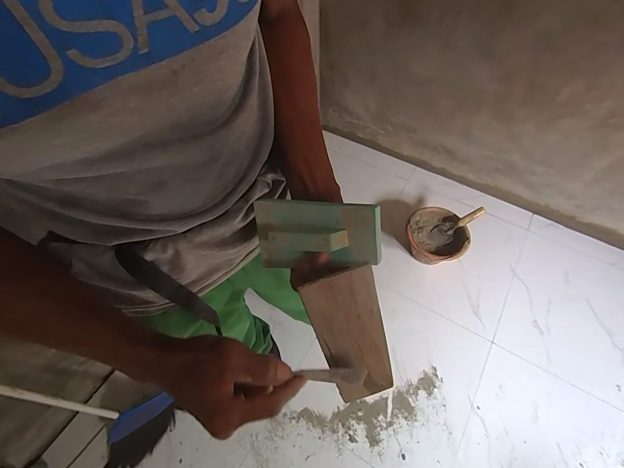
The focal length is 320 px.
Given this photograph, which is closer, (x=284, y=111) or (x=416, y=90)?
(x=284, y=111)

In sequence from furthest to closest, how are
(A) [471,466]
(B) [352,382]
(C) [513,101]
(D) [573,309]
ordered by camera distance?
(D) [573,309]
(C) [513,101]
(A) [471,466]
(B) [352,382]

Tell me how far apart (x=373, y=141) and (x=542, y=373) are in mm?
1302

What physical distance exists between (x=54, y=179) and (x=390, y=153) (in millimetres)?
1692

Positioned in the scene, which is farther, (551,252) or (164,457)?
(551,252)

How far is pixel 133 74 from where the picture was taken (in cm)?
20.4

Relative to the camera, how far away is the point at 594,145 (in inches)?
49.49

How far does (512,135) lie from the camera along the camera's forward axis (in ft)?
4.61

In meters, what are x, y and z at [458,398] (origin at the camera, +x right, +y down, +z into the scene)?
(0.568, 0.637, 1.240)

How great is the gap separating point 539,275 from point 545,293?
0.298ft

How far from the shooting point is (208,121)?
0.927 ft

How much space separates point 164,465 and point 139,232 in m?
1.17

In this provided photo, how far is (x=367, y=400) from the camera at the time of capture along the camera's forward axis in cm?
122.3

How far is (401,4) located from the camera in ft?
3.75

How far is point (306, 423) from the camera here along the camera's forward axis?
1.18 meters

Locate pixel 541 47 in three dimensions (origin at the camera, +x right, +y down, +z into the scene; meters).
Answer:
(0.794, -0.643, 1.108)

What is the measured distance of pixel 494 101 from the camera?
4.403 ft

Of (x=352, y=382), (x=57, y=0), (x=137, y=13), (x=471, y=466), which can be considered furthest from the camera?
(x=471, y=466)

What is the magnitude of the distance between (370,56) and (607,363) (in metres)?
1.63

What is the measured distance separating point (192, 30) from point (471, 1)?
4.051 ft

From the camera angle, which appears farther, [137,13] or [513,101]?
[513,101]

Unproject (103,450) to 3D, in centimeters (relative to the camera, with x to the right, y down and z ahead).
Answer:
(-75.4, 78.3, 115.9)

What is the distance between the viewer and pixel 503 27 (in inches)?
44.06
